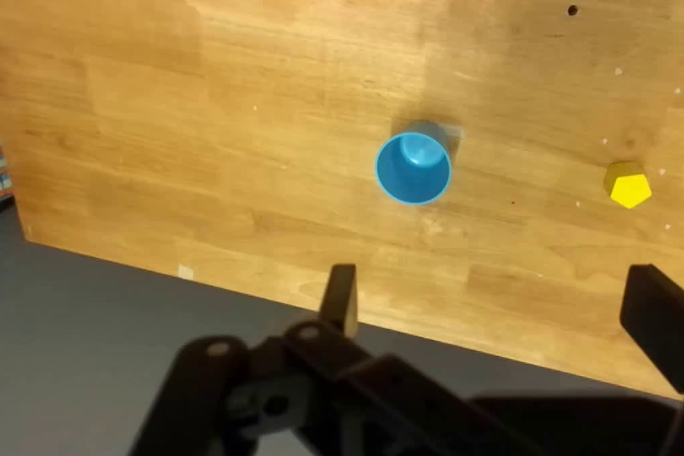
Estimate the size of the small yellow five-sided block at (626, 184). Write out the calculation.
Physical size ~ 5.4 cm
Endpoints: (615, 162), (637, 205)
Apparent size = sqrt((637 - 615)**2 + (205 - 162)**2) = 48 px
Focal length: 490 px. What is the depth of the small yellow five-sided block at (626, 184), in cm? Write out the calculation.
Depth = focal length * physical size / apparent size = 490 * 5.4 / 48 = 55.1 cm
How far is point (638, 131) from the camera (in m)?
0.54
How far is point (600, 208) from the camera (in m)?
0.59
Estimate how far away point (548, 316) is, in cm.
67.9
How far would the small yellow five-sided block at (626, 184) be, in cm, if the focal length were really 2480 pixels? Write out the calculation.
Depth = focal length * physical size / apparent size = 2480 * 5.4 / 48 = 279.0 cm
